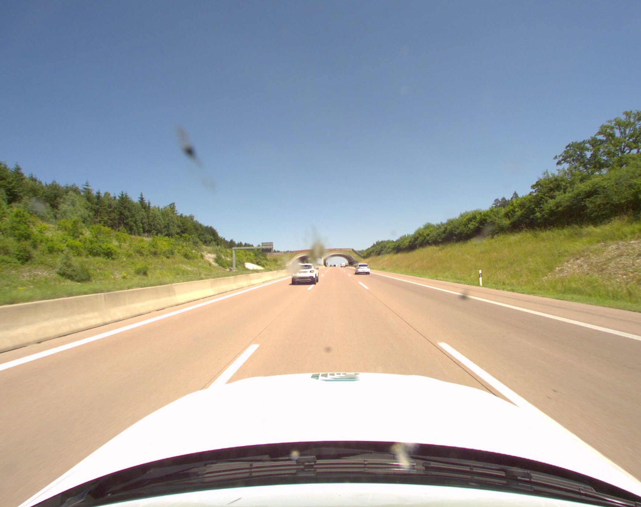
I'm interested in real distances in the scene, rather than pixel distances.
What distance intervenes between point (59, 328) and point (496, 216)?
4370cm

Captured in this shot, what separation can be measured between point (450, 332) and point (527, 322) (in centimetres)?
243

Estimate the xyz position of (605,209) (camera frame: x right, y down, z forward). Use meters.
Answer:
(20.31, -3.08, 20.41)

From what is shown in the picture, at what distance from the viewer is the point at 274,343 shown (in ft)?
18.9

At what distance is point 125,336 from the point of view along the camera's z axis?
6578 mm

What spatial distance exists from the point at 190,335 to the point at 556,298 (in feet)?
42.9

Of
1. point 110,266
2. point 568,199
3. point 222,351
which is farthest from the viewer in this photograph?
point 110,266

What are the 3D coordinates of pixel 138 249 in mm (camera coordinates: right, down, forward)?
(-32971, -703, 55275)

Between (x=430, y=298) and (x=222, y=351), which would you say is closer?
(x=222, y=351)

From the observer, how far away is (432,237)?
2405 inches

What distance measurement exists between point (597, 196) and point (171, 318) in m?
28.8

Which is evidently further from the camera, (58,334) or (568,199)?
(568,199)

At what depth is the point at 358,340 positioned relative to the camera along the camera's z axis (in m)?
5.75

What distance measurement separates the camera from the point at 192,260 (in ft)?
242

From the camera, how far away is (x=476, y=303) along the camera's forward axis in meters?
10.3

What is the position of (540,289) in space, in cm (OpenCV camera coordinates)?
(1192, 191, 1555)

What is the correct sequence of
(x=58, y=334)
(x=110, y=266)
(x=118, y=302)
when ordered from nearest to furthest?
(x=58, y=334) → (x=118, y=302) → (x=110, y=266)

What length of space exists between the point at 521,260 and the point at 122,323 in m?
25.2

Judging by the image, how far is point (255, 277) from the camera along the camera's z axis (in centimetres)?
2384

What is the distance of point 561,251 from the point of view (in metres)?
19.3

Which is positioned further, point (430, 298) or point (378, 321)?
point (430, 298)

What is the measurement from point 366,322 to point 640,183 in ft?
75.3

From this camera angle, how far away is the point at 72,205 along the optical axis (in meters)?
71.5
